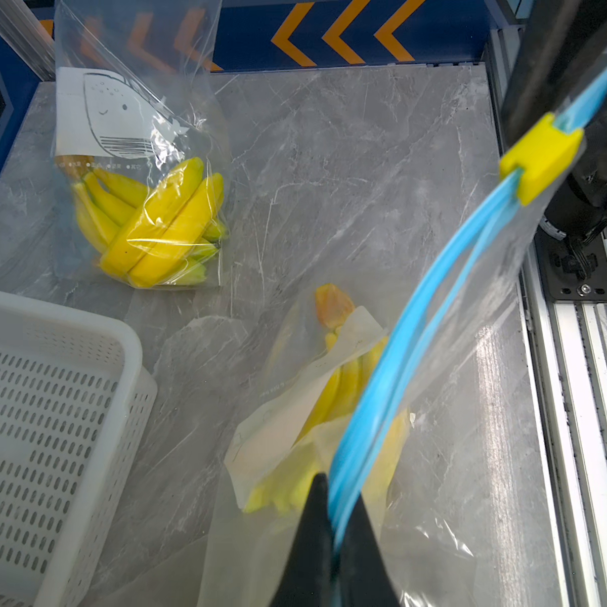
Align with the banana seen at (176, 243): left or right?
[A] left
[B] right
=> [A]
Report the distance the banana seen at (176, 243) lies ahead of the fingertips along the gripper's heading.
[A] 48.8cm
[B] 27.9cm
[C] 15.9cm
[D] 85.4cm
=> [B]
